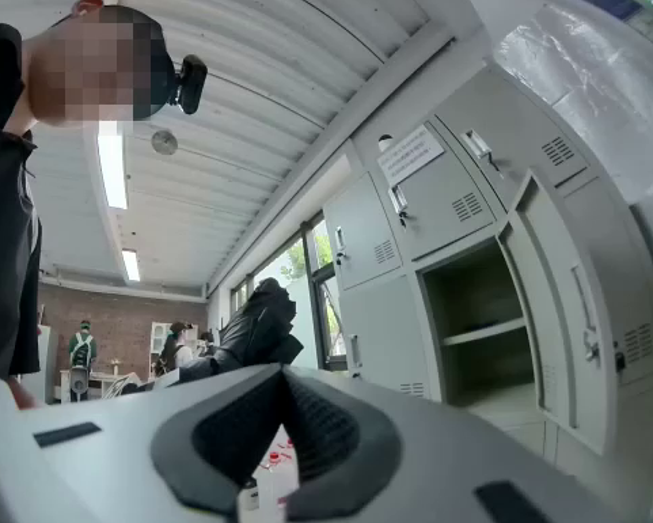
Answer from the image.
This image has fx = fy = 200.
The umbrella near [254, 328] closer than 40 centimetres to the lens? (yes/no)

Yes

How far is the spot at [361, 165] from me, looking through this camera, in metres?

1.518 metres

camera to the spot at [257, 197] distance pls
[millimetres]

2371 millimetres

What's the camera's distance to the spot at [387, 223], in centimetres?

72.8 centimetres

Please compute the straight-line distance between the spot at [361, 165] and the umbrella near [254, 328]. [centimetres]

156.9 centimetres

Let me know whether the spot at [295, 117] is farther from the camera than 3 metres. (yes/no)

No

